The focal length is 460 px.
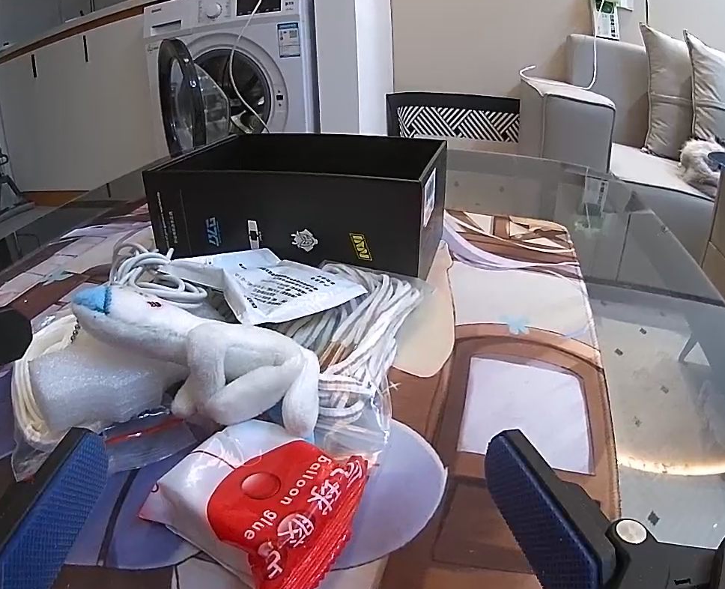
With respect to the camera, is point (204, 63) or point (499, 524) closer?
point (499, 524)

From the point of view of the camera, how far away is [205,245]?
0.276 meters

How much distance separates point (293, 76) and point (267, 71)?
0.090 meters

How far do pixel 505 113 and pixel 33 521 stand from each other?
1883 mm

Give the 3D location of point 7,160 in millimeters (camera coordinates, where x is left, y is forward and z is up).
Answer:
(1794, 1768, 719)

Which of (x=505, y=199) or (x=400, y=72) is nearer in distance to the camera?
(x=505, y=199)

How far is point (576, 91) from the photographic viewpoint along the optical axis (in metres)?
1.060

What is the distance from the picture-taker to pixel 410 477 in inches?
6.20

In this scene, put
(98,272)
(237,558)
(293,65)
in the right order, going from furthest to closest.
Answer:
(293,65) → (98,272) → (237,558)

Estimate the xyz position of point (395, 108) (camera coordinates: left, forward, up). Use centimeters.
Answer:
(-15.1, 175.4, 74.9)

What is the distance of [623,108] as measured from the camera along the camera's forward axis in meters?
1.381

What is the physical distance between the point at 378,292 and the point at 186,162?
17.6 centimetres

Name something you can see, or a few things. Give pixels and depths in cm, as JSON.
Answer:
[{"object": "red packet", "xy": [298, 520], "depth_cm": 11.4}, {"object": "white toy", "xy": [229, 364], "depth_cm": 14.5}]

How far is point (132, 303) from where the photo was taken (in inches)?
5.56

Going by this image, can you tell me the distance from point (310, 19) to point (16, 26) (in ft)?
5.970

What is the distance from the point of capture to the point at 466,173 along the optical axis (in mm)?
612

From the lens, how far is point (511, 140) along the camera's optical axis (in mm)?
1708

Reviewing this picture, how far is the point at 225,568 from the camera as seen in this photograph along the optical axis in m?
0.121
